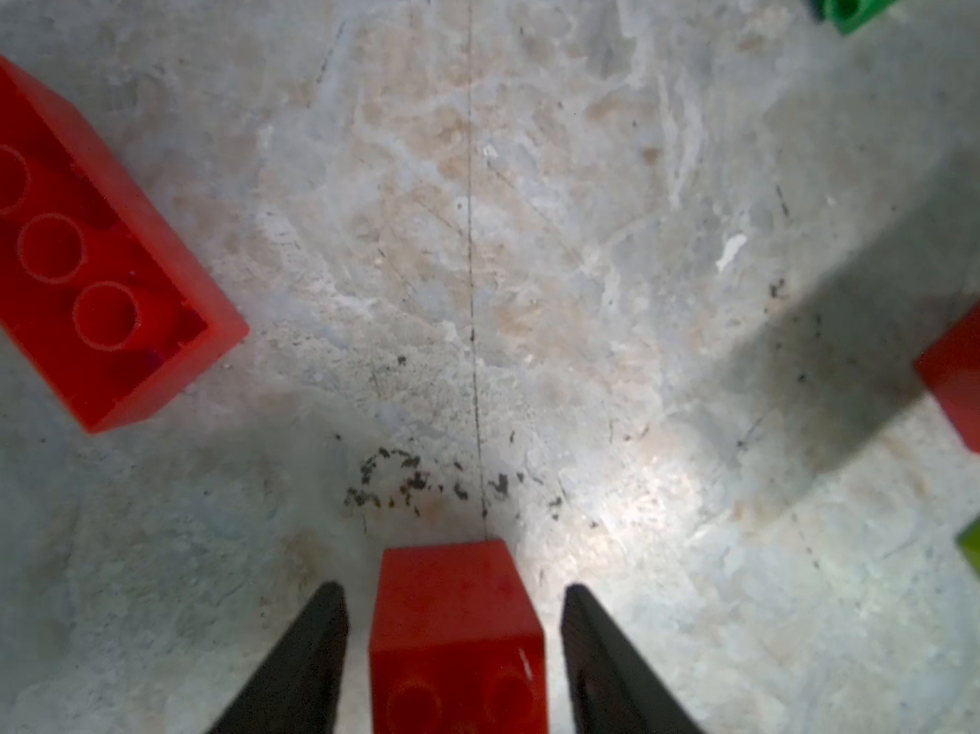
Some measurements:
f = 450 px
Depth-wise, along the approach, the long red brick at (53, 244) lies in front of the fingers by 2.1 cm.
To face the long red brick at (53, 244) head-on, the arm should shift in its camera frame up.
The sideways correction needed to align the end effector with the long red brick at (53, 244) is 7.5 cm left.
